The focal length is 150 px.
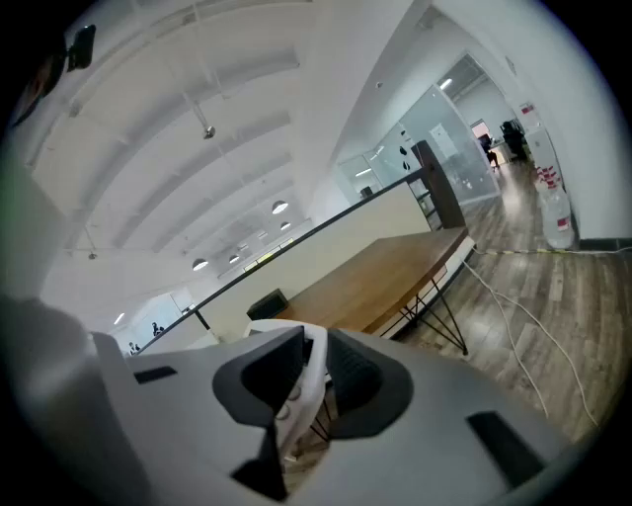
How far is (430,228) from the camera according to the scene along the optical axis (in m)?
1.05

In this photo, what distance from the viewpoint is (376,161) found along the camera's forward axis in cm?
366.5

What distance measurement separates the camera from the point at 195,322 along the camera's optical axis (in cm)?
75.0

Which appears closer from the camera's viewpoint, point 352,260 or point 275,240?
point 352,260

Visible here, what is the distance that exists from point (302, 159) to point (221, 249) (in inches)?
169.60

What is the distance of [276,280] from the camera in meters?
0.85

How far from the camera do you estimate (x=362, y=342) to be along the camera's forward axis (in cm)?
8.3

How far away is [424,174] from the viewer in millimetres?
1153

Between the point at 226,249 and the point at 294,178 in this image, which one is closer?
the point at 294,178

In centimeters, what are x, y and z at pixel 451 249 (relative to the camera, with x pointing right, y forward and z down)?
(41.2, 36.8, -1.2)

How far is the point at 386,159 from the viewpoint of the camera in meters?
3.47

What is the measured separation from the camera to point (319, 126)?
219.9 cm

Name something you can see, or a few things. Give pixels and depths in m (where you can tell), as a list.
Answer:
- table (395, 271): 0.465 m
- calculator (299, 387)

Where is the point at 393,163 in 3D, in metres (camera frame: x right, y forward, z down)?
(2.009, 3.369, -2.390)

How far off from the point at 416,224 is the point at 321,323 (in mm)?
1048

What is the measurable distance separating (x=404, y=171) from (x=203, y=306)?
454.8 cm

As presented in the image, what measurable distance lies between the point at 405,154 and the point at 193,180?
499.4 centimetres

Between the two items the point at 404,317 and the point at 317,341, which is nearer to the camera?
the point at 317,341
